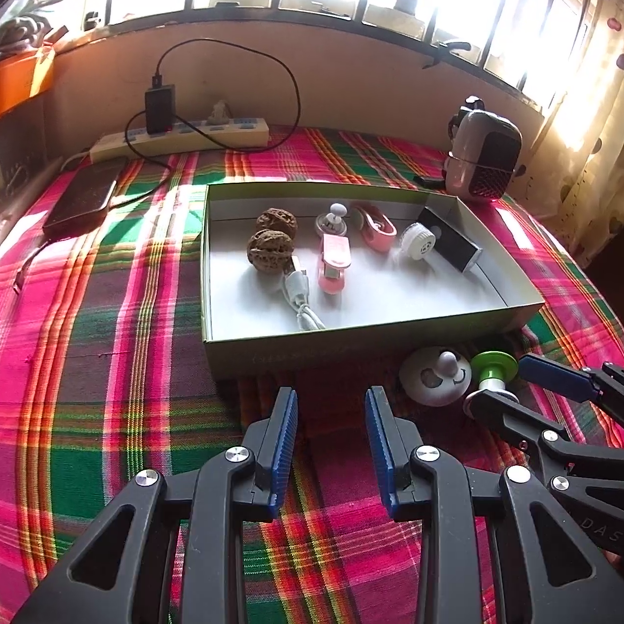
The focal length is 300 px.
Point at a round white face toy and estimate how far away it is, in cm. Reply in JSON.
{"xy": [435, 376], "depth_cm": 15.4}
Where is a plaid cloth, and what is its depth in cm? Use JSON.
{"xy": [79, 382], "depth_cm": 12.5}
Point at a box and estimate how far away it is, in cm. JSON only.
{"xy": [397, 302], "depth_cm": 20.9}
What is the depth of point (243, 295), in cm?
18.5
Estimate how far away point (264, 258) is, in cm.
18.5
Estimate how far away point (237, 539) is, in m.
0.055
